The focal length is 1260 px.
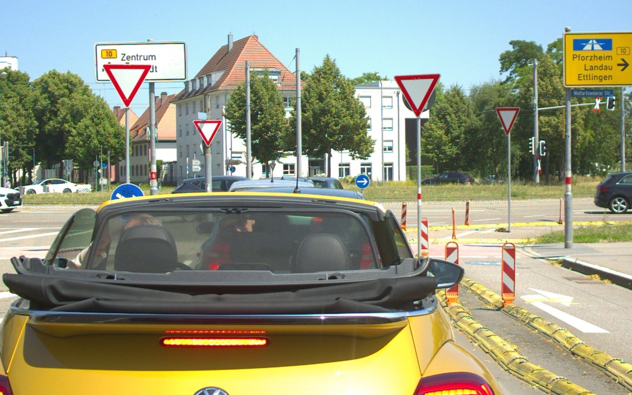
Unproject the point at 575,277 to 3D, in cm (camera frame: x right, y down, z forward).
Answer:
(401, 123, 1959)

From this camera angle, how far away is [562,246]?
26967 mm

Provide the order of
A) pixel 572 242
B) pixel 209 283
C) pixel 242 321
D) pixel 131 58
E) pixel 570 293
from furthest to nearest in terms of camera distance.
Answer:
pixel 572 242 > pixel 131 58 > pixel 570 293 > pixel 209 283 > pixel 242 321

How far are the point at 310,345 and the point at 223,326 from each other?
0.40 meters

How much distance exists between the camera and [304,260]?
4644 mm

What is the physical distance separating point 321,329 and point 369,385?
0.29m

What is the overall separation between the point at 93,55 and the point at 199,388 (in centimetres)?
2225

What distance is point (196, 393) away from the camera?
340 centimetres

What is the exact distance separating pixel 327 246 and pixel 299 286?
0.59 ft

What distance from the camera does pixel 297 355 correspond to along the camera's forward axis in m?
3.51

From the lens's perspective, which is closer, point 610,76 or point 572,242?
point 610,76

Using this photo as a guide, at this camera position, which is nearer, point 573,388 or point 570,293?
point 573,388

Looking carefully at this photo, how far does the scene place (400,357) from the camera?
3.58 meters

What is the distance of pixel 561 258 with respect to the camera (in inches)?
927

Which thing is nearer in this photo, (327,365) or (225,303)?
(327,365)

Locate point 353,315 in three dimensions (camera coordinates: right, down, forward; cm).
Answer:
(11, 34, 370)

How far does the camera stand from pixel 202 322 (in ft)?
12.0

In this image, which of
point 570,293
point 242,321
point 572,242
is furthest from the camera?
point 572,242

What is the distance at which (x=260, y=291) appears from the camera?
421 centimetres

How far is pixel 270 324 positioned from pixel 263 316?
6.4 inches

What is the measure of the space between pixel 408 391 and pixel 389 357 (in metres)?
0.11

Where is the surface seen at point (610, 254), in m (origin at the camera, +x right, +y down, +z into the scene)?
(5.59, 1.07, 24.02)

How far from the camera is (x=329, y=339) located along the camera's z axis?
11.2ft
